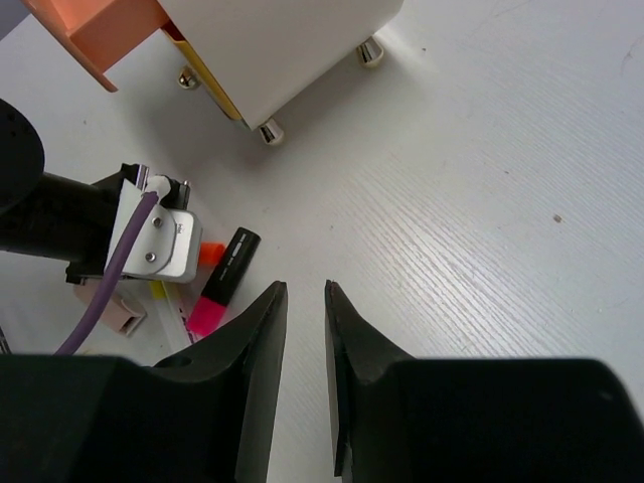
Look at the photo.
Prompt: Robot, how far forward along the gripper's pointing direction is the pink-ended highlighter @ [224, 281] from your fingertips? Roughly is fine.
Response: It's 12 cm.

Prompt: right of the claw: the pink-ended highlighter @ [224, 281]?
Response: No

